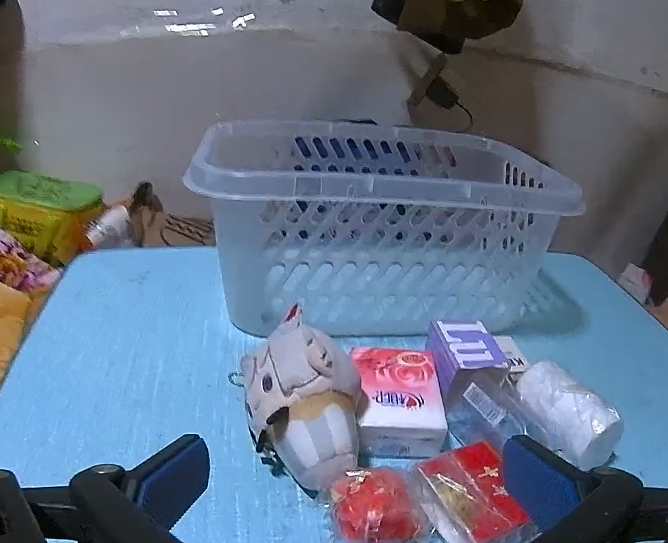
How much distance lies between point (395, 264) and point (618, 26), point to point?
A. 1.604 m
B. 1.117 m
B

Let me know the depth of point (74, 296).
A. 0.394 m
B. 0.628 m
C. 0.248 m
D. 0.156 m
A

Please report the distance between the lens and point (585, 53).
A. 1.029 m
B. 1.612 m
A

